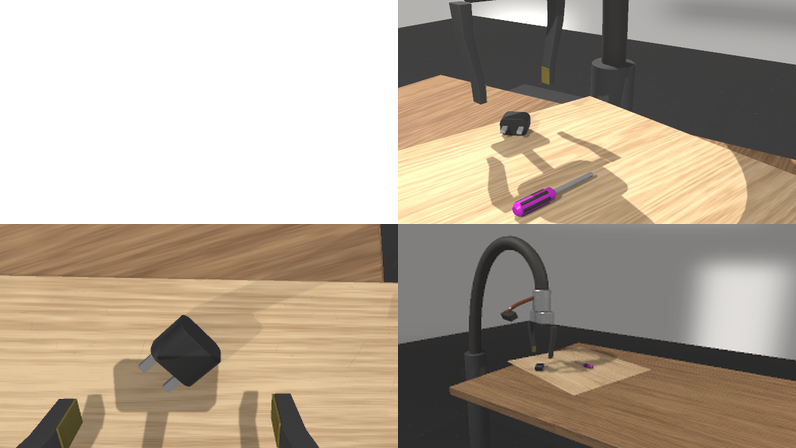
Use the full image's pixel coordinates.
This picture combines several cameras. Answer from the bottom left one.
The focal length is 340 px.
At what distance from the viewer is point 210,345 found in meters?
0.222

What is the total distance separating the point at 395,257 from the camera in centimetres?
106.8

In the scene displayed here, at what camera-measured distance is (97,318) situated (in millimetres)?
231

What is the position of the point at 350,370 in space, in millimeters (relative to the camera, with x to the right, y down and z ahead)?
(110, 25, 240)

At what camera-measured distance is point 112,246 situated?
212mm

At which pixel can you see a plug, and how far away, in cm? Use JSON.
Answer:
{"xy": [182, 353], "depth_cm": 21.1}

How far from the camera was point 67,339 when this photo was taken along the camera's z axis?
0.239 m

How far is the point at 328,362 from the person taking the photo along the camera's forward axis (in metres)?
0.238

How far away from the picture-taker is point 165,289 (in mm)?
220

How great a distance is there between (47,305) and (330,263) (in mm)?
183

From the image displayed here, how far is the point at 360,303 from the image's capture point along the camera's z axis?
0.715 feet

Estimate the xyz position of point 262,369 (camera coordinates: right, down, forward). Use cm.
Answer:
(4.5, 2.4, 24.3)
